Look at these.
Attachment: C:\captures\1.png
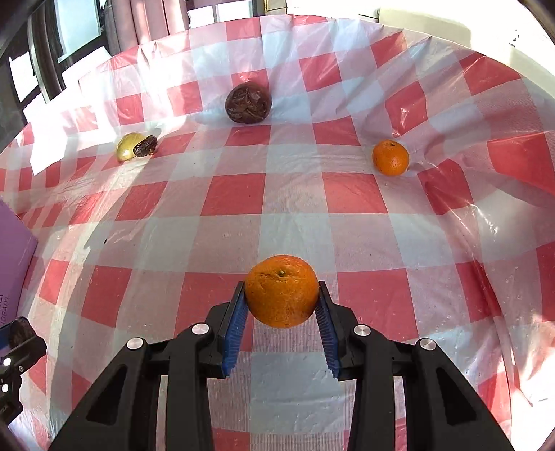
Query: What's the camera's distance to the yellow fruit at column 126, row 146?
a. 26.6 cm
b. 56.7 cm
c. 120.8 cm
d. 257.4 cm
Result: a.
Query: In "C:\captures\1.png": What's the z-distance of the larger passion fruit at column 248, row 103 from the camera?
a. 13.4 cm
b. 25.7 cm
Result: b.
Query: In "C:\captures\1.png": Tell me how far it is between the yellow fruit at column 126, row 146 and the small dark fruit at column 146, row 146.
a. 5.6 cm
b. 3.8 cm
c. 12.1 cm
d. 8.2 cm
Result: a.
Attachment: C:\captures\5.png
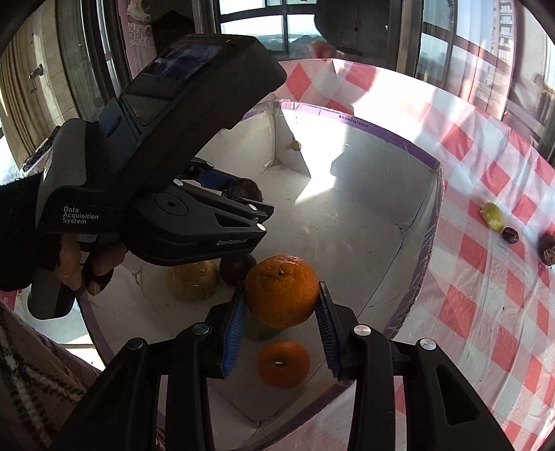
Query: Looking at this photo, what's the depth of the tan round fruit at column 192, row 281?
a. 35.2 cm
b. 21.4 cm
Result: b.
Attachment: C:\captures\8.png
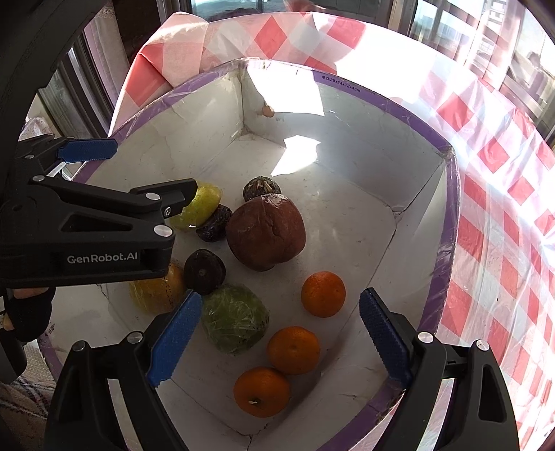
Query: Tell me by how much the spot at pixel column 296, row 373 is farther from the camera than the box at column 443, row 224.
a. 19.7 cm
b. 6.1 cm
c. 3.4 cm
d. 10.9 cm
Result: c.
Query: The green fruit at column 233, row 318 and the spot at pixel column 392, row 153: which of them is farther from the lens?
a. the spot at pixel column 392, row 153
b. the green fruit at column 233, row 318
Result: a.
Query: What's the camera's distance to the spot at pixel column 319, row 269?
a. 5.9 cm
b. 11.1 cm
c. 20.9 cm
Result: c.
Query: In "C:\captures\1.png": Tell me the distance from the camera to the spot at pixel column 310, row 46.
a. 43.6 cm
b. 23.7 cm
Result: b.
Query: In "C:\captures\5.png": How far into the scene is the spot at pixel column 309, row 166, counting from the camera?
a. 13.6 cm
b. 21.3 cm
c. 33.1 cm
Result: c.
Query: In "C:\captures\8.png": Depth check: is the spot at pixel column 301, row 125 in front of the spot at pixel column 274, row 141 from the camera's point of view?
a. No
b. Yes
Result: b.
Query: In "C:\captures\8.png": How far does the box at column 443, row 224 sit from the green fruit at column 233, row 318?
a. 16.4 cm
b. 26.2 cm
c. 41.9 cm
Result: a.
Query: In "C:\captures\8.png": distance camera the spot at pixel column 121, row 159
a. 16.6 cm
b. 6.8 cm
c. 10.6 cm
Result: a.
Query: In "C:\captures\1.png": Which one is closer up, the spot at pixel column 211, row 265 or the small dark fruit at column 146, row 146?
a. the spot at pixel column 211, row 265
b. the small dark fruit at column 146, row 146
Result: a.
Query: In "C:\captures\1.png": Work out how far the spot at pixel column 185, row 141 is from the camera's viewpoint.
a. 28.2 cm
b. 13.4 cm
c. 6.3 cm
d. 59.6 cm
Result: a.
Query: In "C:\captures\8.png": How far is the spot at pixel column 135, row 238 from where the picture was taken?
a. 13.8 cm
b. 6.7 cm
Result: b.
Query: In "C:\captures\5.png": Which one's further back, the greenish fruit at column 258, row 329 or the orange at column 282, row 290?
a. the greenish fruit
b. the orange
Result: a.
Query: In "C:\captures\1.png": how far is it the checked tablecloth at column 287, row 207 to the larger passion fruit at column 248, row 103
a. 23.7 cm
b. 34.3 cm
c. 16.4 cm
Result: c.
